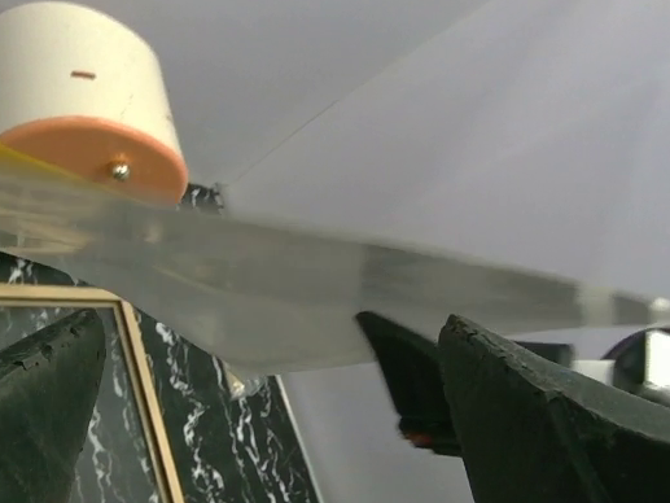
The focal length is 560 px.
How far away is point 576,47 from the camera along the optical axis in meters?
0.843

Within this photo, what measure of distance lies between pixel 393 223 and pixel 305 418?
382 millimetres

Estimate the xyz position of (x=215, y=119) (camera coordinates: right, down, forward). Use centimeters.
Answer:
(-20.2, -22.1, 92.9)

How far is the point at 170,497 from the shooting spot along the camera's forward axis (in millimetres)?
667

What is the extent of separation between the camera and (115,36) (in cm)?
58.1

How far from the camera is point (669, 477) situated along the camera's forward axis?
6.5 centimetres

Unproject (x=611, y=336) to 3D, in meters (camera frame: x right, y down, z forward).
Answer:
(0.374, 0.116, 0.801)

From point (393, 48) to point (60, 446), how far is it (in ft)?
3.065

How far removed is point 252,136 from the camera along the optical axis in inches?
40.07

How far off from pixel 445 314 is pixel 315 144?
2.500 feet

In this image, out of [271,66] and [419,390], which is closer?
[419,390]

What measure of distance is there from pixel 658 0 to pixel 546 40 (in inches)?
5.63

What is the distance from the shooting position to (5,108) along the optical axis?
1.596ft

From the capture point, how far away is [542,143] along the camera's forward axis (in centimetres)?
85.9

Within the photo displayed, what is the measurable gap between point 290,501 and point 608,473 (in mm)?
871

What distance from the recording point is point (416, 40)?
0.962m

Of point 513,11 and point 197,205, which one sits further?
point 197,205

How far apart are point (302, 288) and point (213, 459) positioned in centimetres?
52.5

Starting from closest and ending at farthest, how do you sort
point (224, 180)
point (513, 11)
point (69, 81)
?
point (69, 81) < point (513, 11) < point (224, 180)

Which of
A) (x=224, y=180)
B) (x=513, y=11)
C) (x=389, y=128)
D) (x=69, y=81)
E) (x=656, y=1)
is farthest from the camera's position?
(x=224, y=180)

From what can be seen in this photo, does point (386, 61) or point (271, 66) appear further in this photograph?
point (386, 61)

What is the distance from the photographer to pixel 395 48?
953 mm

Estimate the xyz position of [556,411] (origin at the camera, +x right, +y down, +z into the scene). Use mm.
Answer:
(34, 24, 89)
